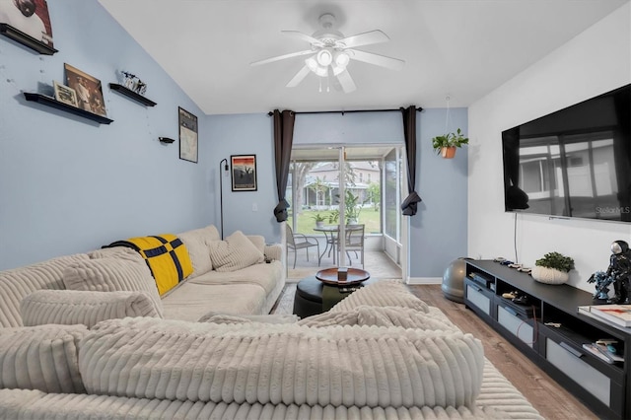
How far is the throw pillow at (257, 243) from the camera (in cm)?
391.5
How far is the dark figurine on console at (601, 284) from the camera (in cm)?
214.3
